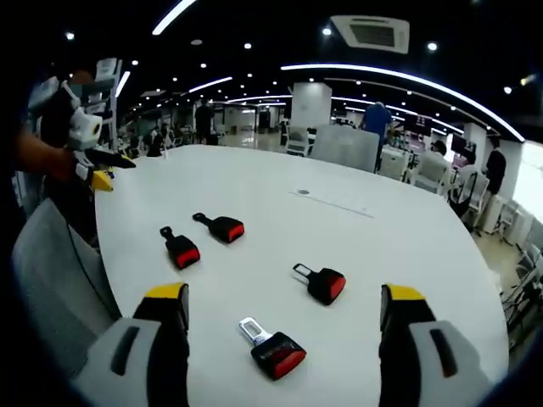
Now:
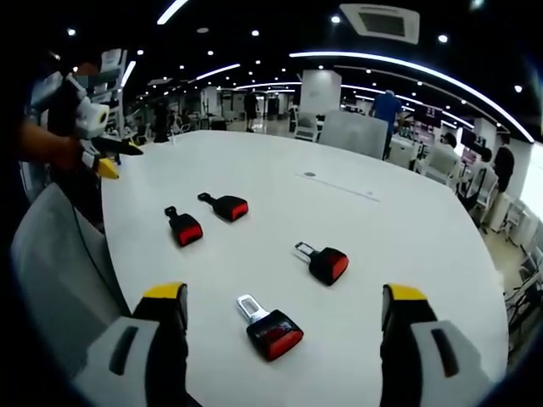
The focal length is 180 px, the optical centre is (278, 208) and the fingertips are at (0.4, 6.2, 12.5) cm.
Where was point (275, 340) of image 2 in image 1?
[279, 360]
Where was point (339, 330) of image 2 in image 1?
[340, 347]
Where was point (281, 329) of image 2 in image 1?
[285, 350]
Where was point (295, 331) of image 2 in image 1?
[298, 351]
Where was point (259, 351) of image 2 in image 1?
[264, 371]
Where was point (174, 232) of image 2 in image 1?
[171, 254]
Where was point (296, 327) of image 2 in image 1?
[299, 347]
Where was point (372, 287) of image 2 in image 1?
[368, 304]
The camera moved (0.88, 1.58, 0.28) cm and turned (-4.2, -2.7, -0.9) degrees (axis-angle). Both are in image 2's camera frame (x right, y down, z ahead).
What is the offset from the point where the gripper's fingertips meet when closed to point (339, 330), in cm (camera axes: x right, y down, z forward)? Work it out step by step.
Same point in image 1: (340, 347)
Lens distortion: too large to triangulate
Depth ≈ 17.3 cm
Right of the camera ≈ 7.5 cm
Down from the camera ≈ 14.8 cm
From the fingertips = (right, down, depth) − fingertips = (7.5, 14.8, 17.3) − (0.4, 6.2, 12.5) = (7.1, 8.6, 4.8) cm
Between the fingers? no
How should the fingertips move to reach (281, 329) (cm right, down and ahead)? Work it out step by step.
Same point in image 1: (285, 350)
Lens distortion: large, but it has little effect on this depth
With the camera's turn undone = (285, 350) rotated by (4.2, 2.7, 0.9) degrees = (291, 330)
Shift in x = 291 − 281 = 10 px
Pixels from centre = 291 − 278 = 13 px
Depth = (focal length × move right − pixels from centre × move ahead) ÷ shift = (180 × 0.88 − 13 × 0.28) ÷ 10 = (158.4 − 3.64) ÷ 10 = 154.76 ÷ 10 = 15.5 cm
Right of the camera ≈ 0.3 cm
Down from the camera ≈ 12.5 cm
From the fingertips = (right, down, depth) − fingertips = (0.3, 12.5, 15.5) − (0.4, 6.2, 12.5) = (-0.1, 6.3, 3.0) cm
Between the fingers? no
